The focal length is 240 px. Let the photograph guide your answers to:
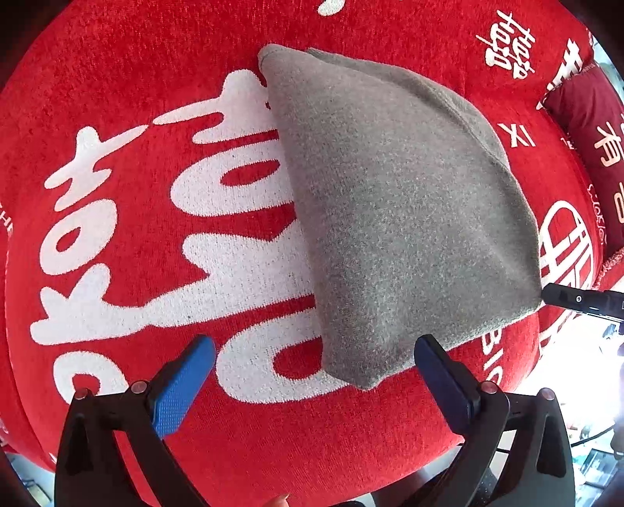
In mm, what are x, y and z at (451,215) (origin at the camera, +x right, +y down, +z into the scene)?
(102, -35, 153)

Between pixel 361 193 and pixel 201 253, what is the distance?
121 mm

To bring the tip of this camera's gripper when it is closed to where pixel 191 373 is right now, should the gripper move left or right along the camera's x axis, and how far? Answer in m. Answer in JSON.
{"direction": "left", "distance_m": 0.050}

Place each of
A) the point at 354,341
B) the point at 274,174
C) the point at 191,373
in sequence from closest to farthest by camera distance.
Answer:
the point at 191,373, the point at 354,341, the point at 274,174

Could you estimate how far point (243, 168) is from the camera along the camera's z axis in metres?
0.184

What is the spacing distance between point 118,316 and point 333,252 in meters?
0.180

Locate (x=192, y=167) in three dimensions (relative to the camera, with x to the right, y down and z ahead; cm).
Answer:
(-10.2, -8.3, 18.0)

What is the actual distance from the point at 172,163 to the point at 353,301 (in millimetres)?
190

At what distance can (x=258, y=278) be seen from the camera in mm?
171

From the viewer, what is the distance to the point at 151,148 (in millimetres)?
178

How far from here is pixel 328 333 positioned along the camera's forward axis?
0.145m

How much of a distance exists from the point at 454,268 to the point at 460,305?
1.04 inches

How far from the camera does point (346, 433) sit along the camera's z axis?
15.6 cm

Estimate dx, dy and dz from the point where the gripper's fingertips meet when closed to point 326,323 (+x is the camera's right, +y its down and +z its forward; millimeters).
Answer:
(10, 2, 17)

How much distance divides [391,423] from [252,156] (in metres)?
0.255

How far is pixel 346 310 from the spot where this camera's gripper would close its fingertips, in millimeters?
23

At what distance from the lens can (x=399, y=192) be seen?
147mm

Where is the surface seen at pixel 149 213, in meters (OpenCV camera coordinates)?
(-0.136, -0.043, 0.169)

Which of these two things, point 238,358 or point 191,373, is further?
point 238,358

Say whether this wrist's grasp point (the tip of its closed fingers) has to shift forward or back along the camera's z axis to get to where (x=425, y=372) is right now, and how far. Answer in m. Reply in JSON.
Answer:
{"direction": "back", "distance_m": 0.036}

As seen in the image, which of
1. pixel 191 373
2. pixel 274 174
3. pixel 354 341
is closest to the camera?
pixel 191 373

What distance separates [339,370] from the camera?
0.452 ft

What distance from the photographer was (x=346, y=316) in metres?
0.137

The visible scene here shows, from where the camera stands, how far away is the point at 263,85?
8.21 inches

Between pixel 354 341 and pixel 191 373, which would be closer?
pixel 191 373

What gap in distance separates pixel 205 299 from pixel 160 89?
266 millimetres
